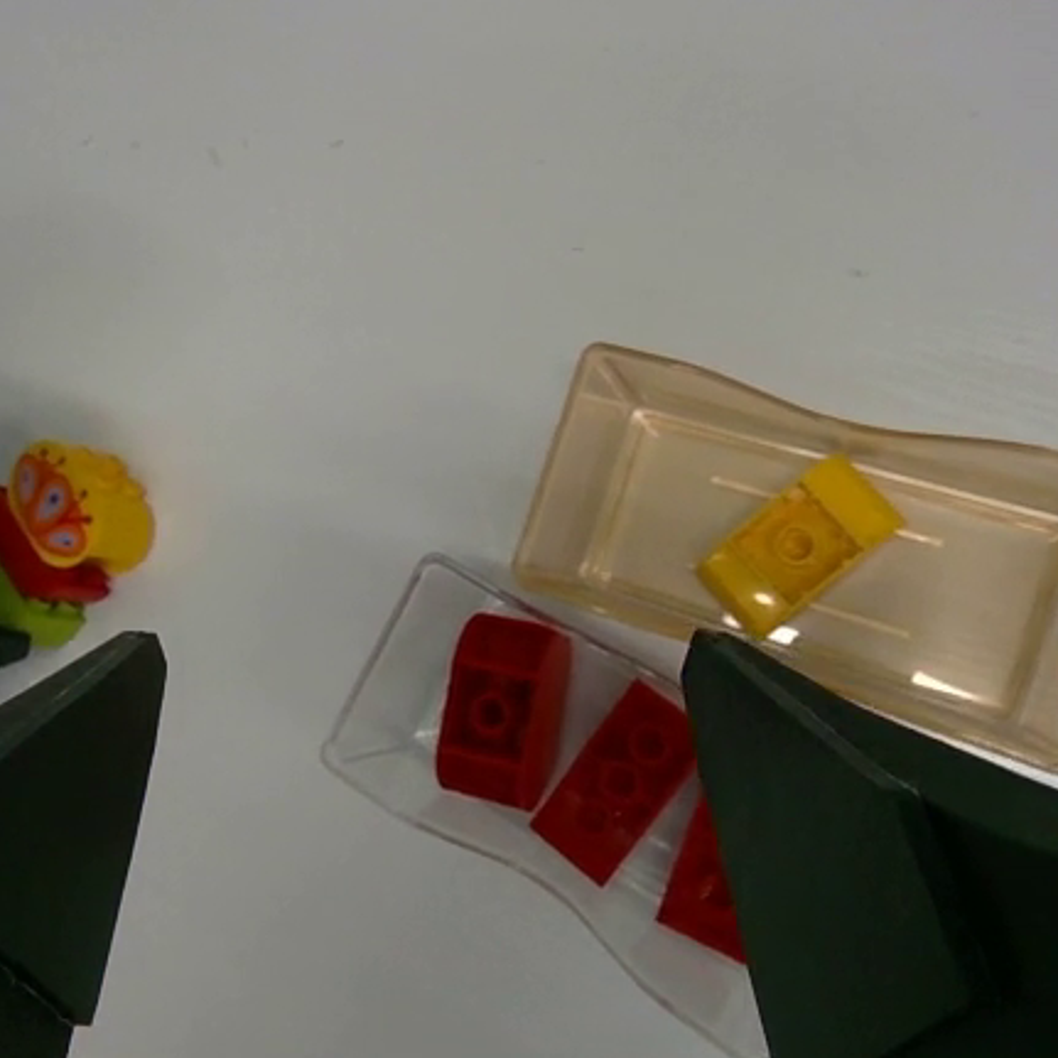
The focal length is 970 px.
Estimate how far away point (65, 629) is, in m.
0.43
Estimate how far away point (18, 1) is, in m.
0.51
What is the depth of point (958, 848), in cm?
7.4
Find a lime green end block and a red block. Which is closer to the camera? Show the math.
Lime green end block: at (47, 624), depth: about 42.2 cm
Red block: at (632, 767), depth: about 31.7 cm
Depths: 31.7 < 42.2
Answer: red block
